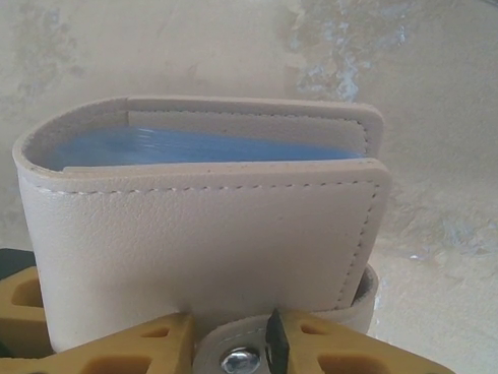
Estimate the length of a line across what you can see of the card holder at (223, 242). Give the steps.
Real span ≈ 6.5 cm
Edge pixels: (31, 238), (370, 251)
Span in the image = √((370 - 31)² + (251 - 238)²) = 339 px
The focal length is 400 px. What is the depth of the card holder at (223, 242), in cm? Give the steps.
Depth = focal length × real span / span in the image = 400 × 6.5 / 339 = 7.7 cm
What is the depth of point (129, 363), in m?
0.072
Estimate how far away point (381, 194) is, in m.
0.072
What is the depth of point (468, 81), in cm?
22.1
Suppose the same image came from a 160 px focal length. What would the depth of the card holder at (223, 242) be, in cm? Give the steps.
Depth = focal length × real span / span in the image = 160 × 6.5 / 339 = 3.1 cm
